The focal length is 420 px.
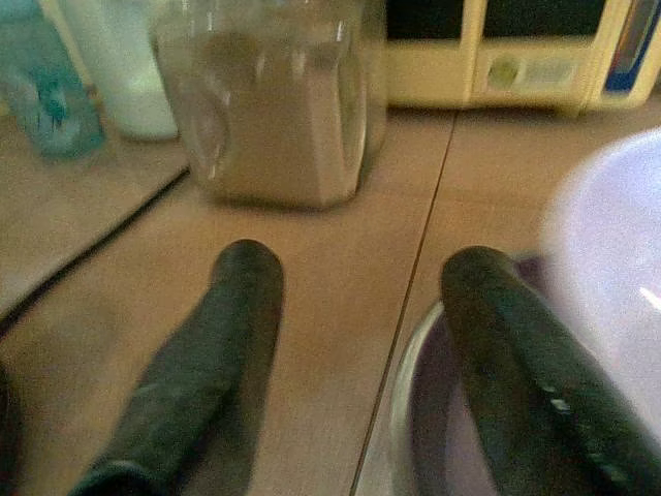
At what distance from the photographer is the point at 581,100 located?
11.68 inches

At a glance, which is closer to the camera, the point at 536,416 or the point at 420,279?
the point at 536,416

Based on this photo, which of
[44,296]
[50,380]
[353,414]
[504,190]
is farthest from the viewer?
[504,190]

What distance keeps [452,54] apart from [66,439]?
12.70 inches

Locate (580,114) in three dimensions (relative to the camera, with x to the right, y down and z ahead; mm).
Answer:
(203, -111, 338)

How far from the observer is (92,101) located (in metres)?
0.37

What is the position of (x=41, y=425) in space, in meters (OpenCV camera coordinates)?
(-0.120, 0.073, 0.171)

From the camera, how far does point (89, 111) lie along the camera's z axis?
0.36 m

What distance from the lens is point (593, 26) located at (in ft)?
0.88

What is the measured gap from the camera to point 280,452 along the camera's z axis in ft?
0.50

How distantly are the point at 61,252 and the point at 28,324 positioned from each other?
0.06 meters

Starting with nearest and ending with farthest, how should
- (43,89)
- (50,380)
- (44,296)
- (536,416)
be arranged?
(536,416) → (50,380) → (44,296) → (43,89)

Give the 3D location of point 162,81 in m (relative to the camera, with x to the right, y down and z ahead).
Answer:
(-0.096, -0.095, 0.233)

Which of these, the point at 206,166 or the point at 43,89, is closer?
the point at 206,166

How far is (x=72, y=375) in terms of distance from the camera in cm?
18.9

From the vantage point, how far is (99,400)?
178mm

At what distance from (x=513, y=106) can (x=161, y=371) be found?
0.37 metres

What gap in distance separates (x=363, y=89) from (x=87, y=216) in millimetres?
216

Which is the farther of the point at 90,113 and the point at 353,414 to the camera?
the point at 90,113

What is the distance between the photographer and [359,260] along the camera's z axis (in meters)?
0.23

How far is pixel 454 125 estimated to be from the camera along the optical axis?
0.34 meters

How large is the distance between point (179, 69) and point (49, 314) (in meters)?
0.15

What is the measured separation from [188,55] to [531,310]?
208 millimetres
